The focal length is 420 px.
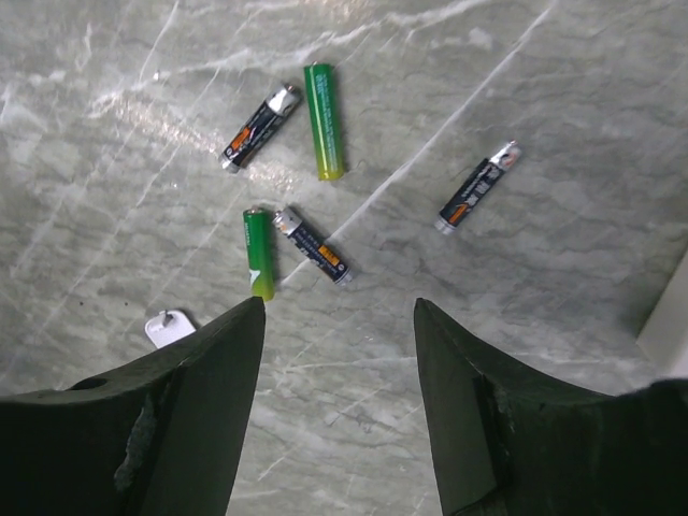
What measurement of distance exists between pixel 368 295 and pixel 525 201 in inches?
3.11

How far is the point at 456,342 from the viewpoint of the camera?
99 mm

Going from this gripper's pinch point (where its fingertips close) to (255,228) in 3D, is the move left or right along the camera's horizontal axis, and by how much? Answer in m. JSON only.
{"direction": "left", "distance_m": 0.036}

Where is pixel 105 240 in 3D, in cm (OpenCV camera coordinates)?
(-12.2, -0.8, 20.9)

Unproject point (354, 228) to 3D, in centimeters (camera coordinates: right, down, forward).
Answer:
(0.1, -1.2, 18.5)

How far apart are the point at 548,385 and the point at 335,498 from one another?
22.8 cm

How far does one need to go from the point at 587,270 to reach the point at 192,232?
17.6 cm

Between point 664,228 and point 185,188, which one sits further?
point 185,188

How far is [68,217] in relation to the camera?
0.207m

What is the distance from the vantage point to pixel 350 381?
219 mm

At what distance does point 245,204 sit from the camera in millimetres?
189

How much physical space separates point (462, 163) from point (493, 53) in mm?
40

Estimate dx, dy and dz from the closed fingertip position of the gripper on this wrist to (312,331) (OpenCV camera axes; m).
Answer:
(-0.015, 0.019, 0.062)

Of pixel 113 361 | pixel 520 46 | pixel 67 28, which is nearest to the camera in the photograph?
pixel 520 46

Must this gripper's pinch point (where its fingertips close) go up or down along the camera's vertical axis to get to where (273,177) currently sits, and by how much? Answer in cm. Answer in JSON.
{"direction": "up", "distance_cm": 5.2}

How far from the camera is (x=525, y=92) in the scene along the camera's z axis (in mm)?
153

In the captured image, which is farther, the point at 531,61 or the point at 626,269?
the point at 626,269

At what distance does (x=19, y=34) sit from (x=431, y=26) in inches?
6.64

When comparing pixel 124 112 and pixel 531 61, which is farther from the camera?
pixel 124 112

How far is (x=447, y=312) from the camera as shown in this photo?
19.4 centimetres

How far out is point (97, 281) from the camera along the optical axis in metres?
0.220

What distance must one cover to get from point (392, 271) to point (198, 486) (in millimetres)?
121

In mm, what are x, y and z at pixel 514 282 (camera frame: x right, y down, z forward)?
(70, 11, 183)

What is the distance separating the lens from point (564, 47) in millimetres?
146

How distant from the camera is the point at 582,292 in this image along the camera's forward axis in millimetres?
180

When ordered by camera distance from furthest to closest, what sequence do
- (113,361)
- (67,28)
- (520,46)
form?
(113,361), (67,28), (520,46)

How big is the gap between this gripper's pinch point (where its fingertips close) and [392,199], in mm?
55
